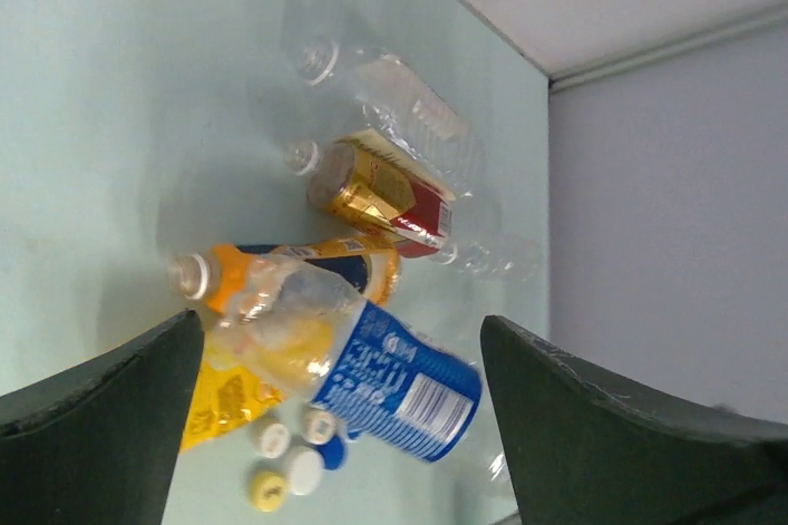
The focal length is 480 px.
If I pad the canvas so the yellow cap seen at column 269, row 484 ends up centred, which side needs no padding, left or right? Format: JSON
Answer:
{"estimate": "right"}
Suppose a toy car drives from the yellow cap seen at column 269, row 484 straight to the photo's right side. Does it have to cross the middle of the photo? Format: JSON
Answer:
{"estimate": "yes"}
